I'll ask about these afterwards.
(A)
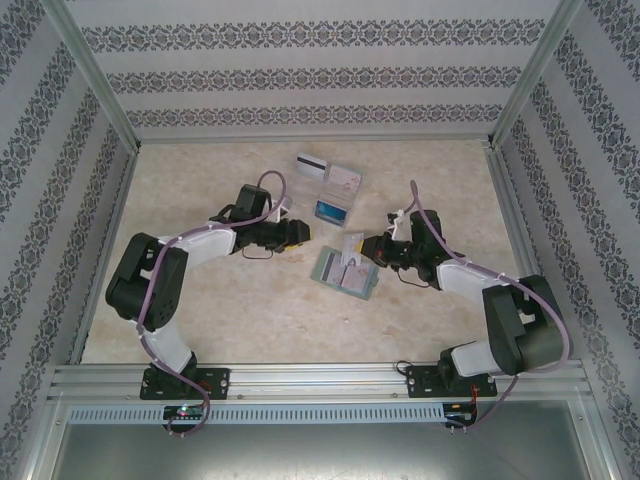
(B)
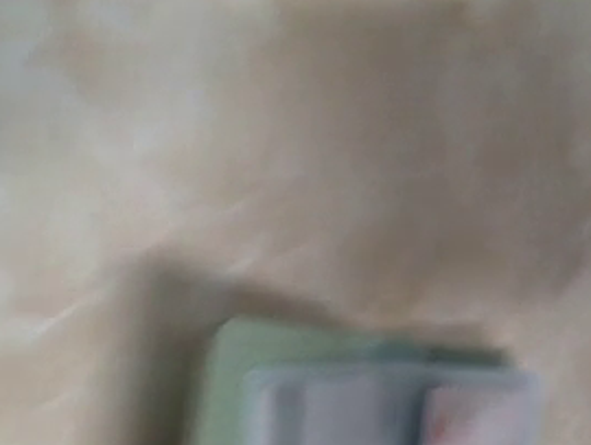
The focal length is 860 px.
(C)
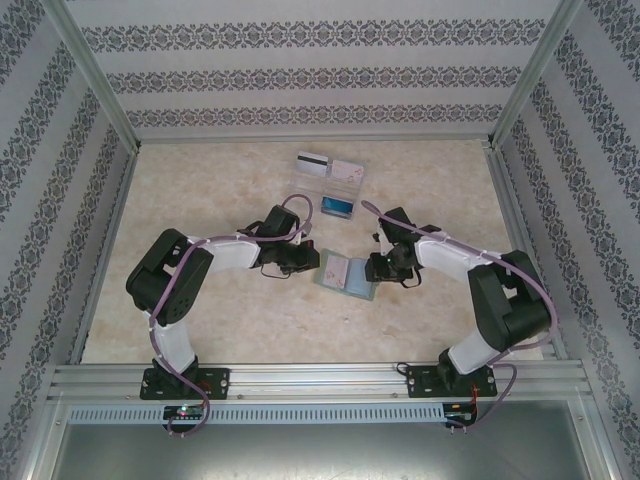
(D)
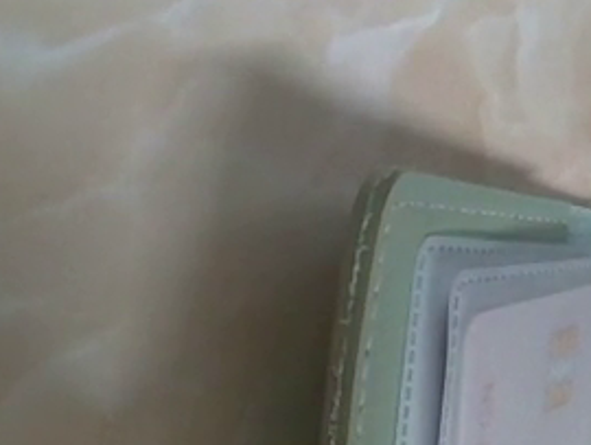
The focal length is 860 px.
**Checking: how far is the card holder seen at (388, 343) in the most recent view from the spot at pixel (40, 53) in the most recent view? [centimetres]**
Approx. 4.6 centimetres

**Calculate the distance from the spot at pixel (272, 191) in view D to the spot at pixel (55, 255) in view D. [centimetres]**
Approx. 2.8 centimetres

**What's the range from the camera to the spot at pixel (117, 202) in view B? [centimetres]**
Approx. 16.6 centimetres

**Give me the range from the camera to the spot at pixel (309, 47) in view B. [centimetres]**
Approx. 20.8 centimetres

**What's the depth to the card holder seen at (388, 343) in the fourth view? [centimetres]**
Approx. 9.6 centimetres

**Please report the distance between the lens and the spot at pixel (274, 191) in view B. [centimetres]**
Approx. 19.9 centimetres

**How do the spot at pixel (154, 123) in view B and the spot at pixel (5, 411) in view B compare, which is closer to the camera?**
The spot at pixel (5, 411) in view B

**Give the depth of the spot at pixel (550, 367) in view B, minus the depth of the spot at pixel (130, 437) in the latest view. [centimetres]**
21.8 centimetres

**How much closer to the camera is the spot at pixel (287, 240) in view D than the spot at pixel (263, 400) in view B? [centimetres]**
7.4 centimetres

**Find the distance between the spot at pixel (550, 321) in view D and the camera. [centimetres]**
Approx. 12.1 centimetres

